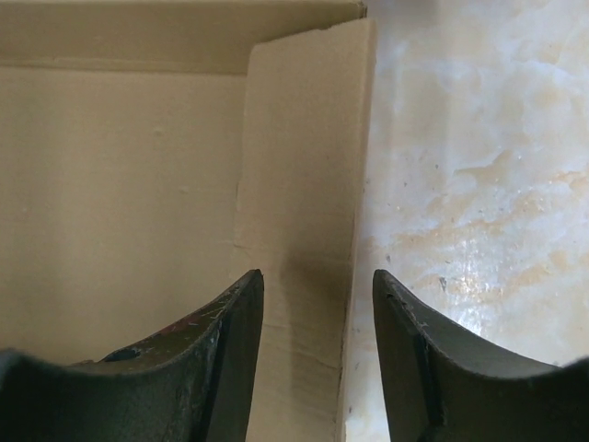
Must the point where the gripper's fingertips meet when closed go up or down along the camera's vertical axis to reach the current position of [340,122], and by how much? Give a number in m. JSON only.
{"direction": "up", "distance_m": 0.059}

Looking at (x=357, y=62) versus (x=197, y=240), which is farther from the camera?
(x=197, y=240)

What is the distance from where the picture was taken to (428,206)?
19.8 centimetres

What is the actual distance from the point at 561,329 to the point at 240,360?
6.53 inches

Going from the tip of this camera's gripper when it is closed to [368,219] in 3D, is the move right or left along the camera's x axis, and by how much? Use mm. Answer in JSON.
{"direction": "right", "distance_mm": 29}

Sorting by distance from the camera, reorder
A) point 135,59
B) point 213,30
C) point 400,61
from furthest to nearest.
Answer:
point 135,59 > point 400,61 > point 213,30

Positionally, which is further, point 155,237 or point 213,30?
point 155,237

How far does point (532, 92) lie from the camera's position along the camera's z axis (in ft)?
0.623

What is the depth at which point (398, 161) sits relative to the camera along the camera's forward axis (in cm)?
20.2

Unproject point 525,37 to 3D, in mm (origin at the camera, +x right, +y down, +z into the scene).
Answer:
(117, -93, 191)

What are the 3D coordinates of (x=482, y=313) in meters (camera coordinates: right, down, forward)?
(0.095, 0.046, 0.191)

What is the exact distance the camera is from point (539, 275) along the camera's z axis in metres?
0.187

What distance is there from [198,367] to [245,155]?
0.118 meters

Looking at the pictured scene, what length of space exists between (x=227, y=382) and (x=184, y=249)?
0.458 ft

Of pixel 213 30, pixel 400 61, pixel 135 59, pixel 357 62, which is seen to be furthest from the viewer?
pixel 135 59

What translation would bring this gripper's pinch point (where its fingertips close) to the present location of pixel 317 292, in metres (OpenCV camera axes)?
(0.000, 0.006, 0.006)

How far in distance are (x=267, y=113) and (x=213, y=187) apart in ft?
0.218

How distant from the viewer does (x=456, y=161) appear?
0.196 m

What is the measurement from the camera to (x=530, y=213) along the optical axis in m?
0.188

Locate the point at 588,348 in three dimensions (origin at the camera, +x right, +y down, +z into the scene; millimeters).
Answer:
(144, 63, 181)

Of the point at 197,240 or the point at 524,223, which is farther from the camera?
the point at 197,240

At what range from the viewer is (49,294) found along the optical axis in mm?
237

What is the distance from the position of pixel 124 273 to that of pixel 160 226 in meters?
0.034

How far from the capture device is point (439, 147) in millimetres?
198

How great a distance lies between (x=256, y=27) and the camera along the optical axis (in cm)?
17.3

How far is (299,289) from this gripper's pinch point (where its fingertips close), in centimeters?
1.3
